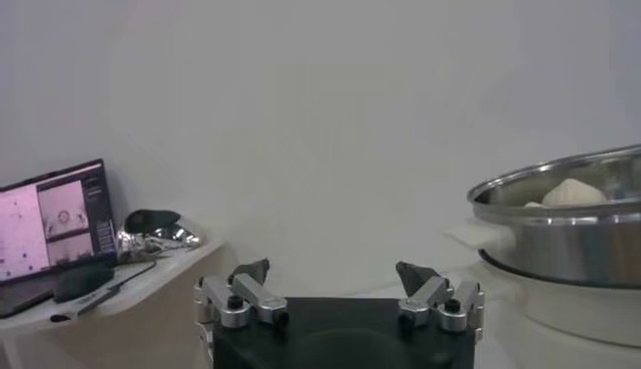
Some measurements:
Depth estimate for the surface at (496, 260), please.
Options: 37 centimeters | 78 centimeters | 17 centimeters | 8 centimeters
37 centimeters

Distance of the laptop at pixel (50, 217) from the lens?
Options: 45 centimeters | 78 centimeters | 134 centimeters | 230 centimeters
78 centimeters

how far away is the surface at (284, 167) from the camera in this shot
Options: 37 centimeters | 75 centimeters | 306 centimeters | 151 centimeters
75 centimeters

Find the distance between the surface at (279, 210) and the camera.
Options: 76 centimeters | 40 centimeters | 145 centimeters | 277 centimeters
76 centimeters

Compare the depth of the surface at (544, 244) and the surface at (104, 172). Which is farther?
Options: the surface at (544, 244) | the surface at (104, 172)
the surface at (104, 172)

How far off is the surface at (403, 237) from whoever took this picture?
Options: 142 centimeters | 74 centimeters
74 centimeters

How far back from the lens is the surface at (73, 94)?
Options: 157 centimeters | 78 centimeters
78 centimeters

